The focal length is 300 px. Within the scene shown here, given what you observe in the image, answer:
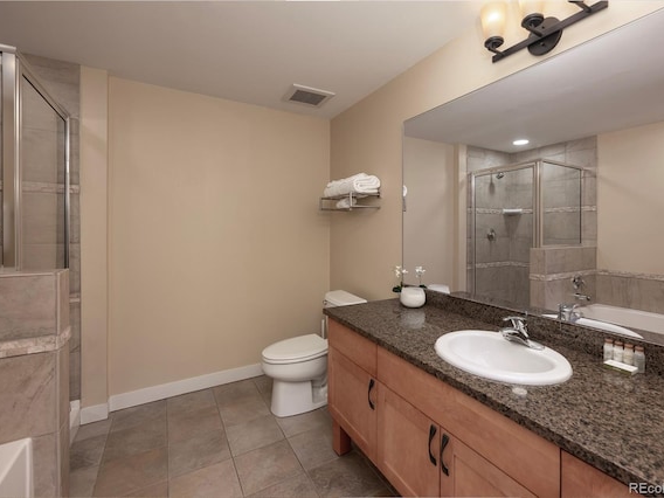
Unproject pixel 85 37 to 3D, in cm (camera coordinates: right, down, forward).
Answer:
(-141, -121, 172)

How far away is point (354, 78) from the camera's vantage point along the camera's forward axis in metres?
2.17

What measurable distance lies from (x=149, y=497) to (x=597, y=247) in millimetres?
2300

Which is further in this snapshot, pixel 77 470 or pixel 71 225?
pixel 71 225

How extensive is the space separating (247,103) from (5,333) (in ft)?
7.20

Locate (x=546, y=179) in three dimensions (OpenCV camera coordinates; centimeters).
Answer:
(95, -31, 134)

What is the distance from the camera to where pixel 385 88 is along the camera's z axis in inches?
88.2

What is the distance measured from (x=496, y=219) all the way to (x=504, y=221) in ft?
0.15

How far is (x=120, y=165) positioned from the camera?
2.20 meters

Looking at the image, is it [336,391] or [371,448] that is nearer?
[371,448]

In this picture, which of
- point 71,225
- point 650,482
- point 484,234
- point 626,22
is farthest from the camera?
point 71,225

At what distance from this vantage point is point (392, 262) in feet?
7.26

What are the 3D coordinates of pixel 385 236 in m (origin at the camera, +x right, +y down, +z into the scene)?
(0.40, -0.09, 2.28)

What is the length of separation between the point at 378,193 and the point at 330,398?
1.45 metres

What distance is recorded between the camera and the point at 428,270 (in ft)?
6.37

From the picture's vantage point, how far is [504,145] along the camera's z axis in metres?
1.52

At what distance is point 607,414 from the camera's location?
2.51 feet

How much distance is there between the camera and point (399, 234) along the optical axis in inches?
84.3

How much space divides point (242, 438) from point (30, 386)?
113 cm

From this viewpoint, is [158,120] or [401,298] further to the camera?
[158,120]

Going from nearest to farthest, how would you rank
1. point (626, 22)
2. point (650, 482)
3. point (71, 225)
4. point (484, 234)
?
1. point (650, 482)
2. point (626, 22)
3. point (484, 234)
4. point (71, 225)

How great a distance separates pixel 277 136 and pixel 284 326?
1.76 metres

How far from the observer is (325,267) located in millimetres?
3027
